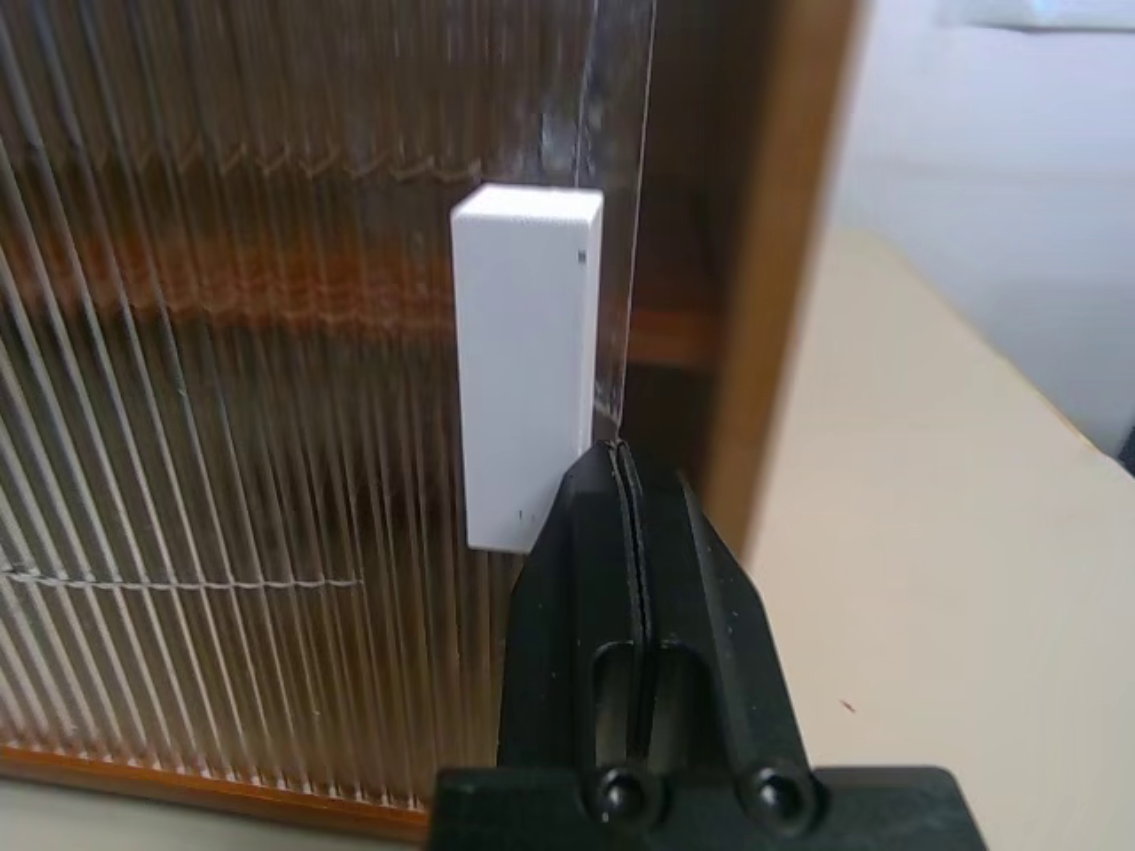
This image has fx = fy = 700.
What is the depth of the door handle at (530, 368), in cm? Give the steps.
Physical span: about 1.8 cm
Opposite edges: (458, 368), (594, 368)
Span in the image = 594 - 458 = 136 px
Distance = focal length * physical span / span in the image = 700 * 1.8 / 136 = 9.3 cm
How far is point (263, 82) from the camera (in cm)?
8.9
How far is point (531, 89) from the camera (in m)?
0.09
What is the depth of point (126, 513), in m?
0.12
